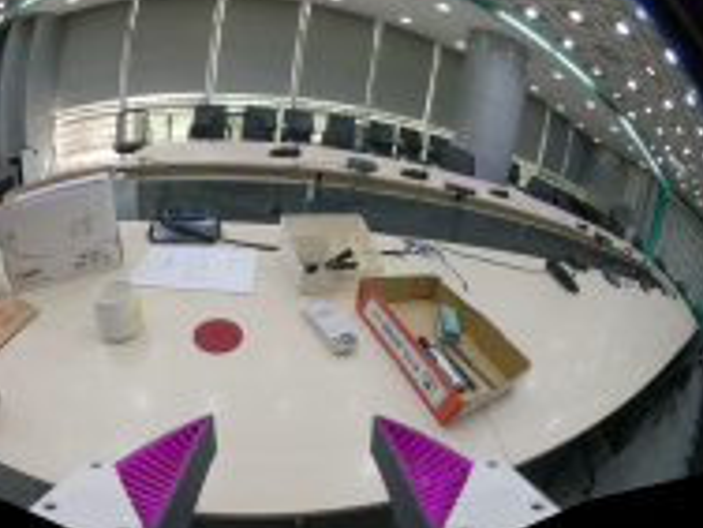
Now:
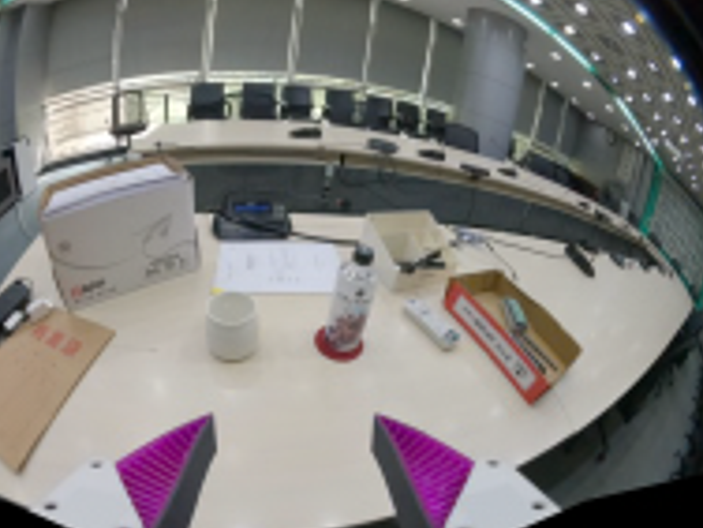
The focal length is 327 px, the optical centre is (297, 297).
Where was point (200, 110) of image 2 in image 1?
[200, 131]
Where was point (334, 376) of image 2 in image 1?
[204, 366]
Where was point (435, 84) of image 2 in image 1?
[438, 109]
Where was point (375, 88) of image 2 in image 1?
[379, 114]
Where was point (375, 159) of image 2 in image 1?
[351, 177]
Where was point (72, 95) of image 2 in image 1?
[81, 110]
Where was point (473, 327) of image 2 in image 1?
[381, 332]
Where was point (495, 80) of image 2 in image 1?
[494, 102]
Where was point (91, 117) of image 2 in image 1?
[99, 133]
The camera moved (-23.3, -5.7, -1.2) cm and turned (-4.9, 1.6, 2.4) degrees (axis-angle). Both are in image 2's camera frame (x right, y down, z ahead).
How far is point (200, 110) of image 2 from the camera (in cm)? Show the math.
Match in image 1: (200, 131)
Lens distortion: too large to triangulate
Depth ≈ 385.1 cm
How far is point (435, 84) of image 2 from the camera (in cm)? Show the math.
Match in image 1: (438, 109)
Lens distortion: too large to triangulate
Depth ≈ 507.9 cm
